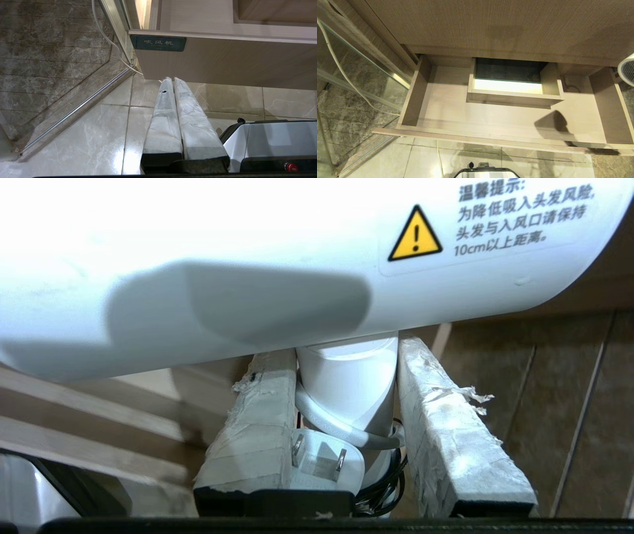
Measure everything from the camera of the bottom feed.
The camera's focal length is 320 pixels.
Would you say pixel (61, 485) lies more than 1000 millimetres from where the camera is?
no
